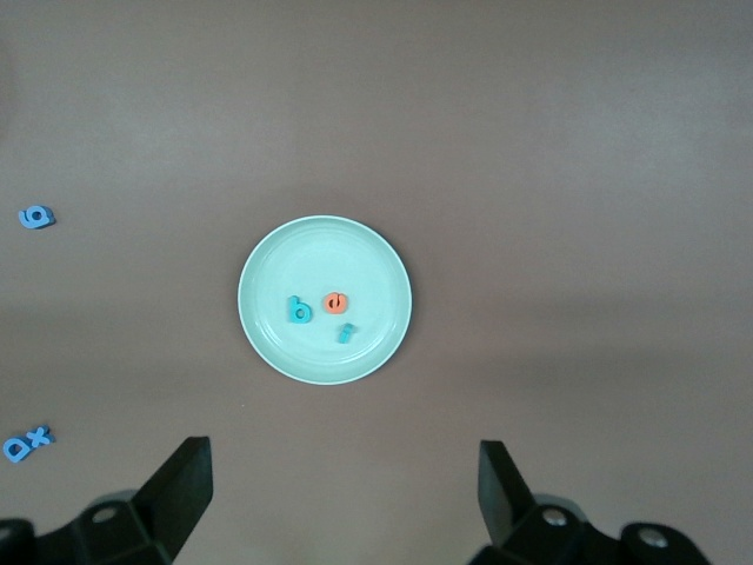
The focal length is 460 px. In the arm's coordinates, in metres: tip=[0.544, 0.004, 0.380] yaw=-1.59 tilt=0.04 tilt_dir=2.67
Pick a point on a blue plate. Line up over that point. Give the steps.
Blue plate: pixel (325, 287)
Spot straight below the gripper: (372, 287)
Gap right in the picture ≈ -0.056 m
Gap up in the picture ≈ -0.001 m
Picture right, in the arm's axes = (cos(yaw), sin(yaw)) = (cos(-1.59), sin(-1.59)) = (-0.019, -1.000)
Picture up, in the arm's axes = (-sin(yaw), cos(yaw)) = (1.000, -0.019)
Move = gap right · picture right + gap up · picture up = -0.056 · (-0.019, -1.000) + (-0.001) · (1.000, -0.019) = (0.000, 0.056) m
New position = tip + move = (0.544, 0.004) + (0.000, 0.056) = (0.544, 0.060) m
Distance to move = √(0.000² + 0.056²) = 0.056 m
Already lined up (within 0.02 m)? 0.056 ≥ 0.02, so no
